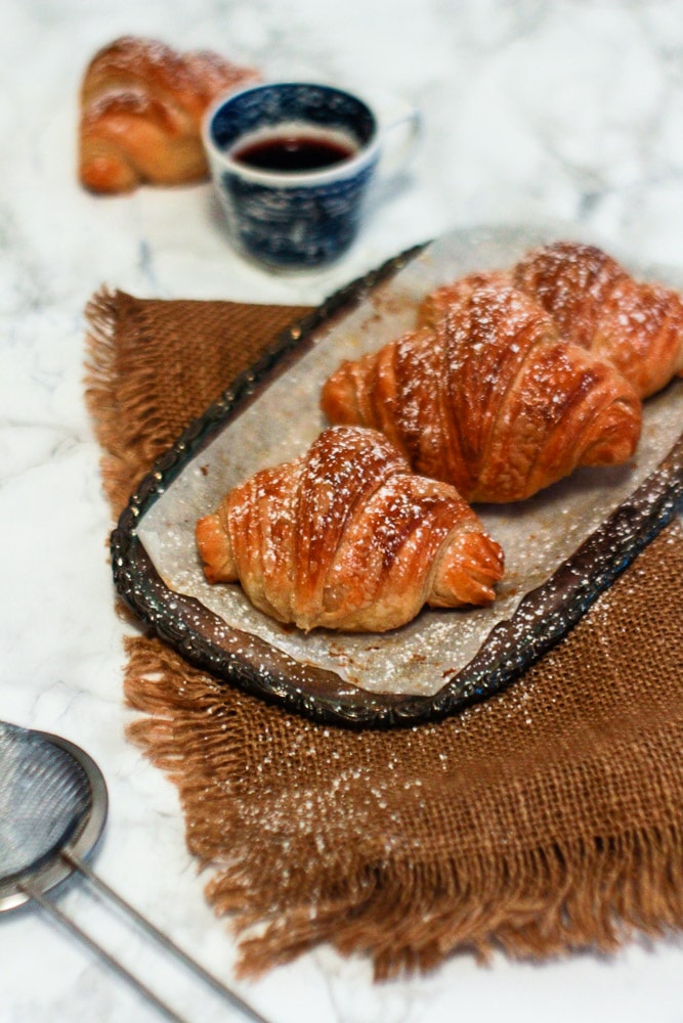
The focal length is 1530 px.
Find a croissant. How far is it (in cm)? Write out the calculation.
Location: (489, 397)
Opposite edges: (336, 372), (640, 418)
Size in pixels = sqrt((640 - 336)^2 + (418 - 372)^2) = 307 px
Physical size: about 11.9 cm
Distance from the camera = focal length * physical size / size in pixels = 1530 * 11.9 / 307 = 59.3 cm
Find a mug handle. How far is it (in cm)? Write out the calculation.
Location: (397, 137)
Opposite edges: (388, 177), (406, 102)
Size in pixels = sqrt((406 - 388)^2 + (177 - 102)^2) = 77 px
Physical size: about 3.9 cm
Distance from the camera = focal length * physical size / size in pixels = 1530 * 3.9 / 77 = 77.5 cm
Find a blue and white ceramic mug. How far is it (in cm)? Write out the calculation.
Location: (292, 170)
Opposite edges: (288, 82), (296, 268)
Size in pixels = sqrt((296 - 288)^2 + (268 - 82)^2) = 186 px
Physical size: about 8.7 cm
Distance from the camera = focal length * physical size / size in pixels = 1530 * 8.7 / 186 = 71.6 cm
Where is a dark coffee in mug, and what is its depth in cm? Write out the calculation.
Location: (294, 152)
Opposite edges: (231, 154), (355, 149)
Size in pixels = sqrt((355 - 231)^2 + (154 - 149)^2) = 124 px
Physical size: about 5.8 cm
Distance from the camera = focal length * physical size / size in pixels = 1530 * 5.8 / 124 = 71.6 cm
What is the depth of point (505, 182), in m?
0.81
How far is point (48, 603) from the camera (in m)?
0.59
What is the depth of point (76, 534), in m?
0.61
